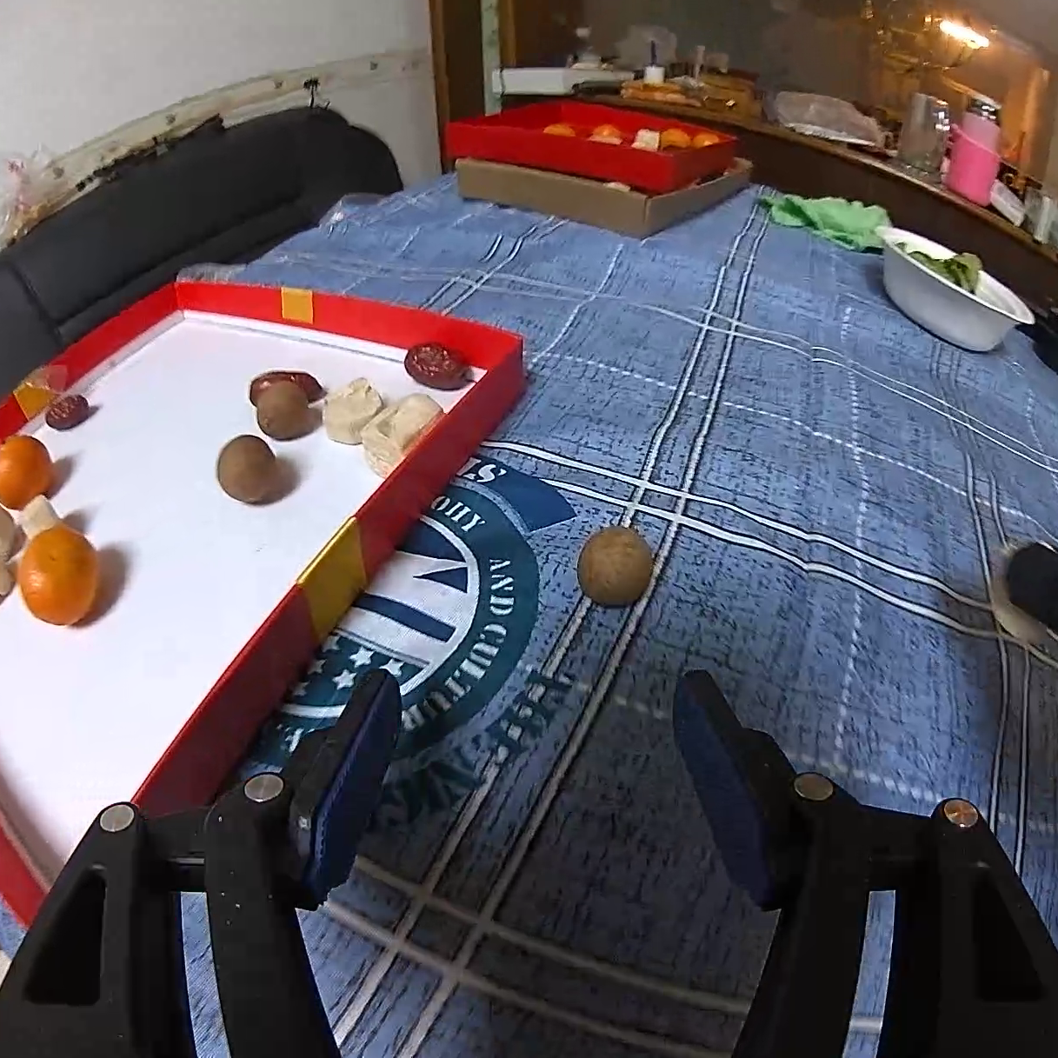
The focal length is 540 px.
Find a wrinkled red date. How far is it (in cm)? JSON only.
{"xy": [429, 365], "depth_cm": 21.8}
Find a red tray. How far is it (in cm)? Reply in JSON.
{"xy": [507, 137], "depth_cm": 38.6}
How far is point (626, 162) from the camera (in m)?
0.36
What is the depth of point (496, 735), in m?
0.14
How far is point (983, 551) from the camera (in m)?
0.17
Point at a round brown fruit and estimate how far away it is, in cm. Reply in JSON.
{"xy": [613, 561], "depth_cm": 15.0}
